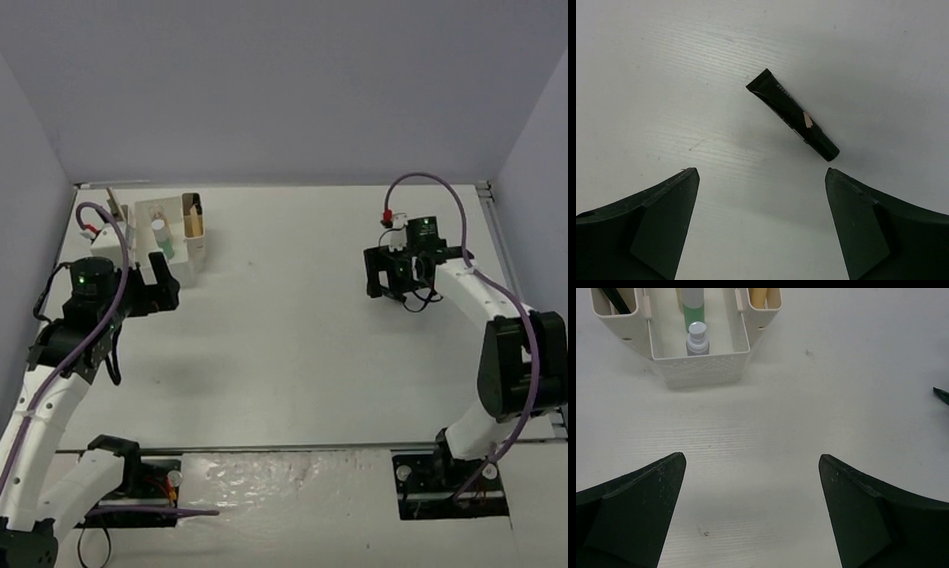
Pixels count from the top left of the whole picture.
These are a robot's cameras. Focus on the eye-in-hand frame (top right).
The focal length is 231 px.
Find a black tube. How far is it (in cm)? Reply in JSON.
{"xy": [793, 115], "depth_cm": 20.0}
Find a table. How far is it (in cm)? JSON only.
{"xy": [663, 70], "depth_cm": 21.2}
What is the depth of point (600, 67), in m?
0.218
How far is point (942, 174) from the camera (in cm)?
20.8
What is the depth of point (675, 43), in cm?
20.5
